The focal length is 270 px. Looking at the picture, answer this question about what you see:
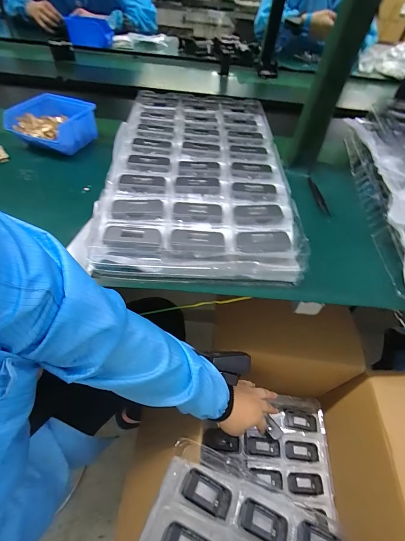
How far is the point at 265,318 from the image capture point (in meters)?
0.73

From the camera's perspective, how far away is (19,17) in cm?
136.4

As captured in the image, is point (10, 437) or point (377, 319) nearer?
point (10, 437)

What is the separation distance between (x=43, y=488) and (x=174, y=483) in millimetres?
175

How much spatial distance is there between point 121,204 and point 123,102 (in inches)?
21.50

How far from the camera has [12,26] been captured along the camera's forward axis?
144.7cm

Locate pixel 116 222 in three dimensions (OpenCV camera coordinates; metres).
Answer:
(-0.125, -0.069, 0.388)

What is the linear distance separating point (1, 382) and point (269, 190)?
41.4cm

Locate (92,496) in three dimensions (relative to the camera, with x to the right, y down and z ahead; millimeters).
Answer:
(-318, 650, 775)

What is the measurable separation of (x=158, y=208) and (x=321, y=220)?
0.974 ft

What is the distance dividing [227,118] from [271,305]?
0.46 m

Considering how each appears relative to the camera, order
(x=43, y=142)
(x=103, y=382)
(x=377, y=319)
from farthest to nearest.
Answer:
(x=377, y=319), (x=43, y=142), (x=103, y=382)

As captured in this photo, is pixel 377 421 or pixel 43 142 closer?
pixel 43 142

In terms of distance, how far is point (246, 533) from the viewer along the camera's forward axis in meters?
0.37

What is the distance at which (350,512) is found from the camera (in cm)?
56.0

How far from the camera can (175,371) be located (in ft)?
1.13

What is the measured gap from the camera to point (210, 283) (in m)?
0.38

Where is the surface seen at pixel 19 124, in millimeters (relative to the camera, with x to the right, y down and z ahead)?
(-366, -293, 540)

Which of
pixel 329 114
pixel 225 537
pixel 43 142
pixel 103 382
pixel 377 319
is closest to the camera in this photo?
pixel 103 382

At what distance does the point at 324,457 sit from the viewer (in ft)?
1.97

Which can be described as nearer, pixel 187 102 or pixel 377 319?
pixel 187 102

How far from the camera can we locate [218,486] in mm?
393

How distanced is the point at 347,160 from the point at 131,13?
111.5 cm
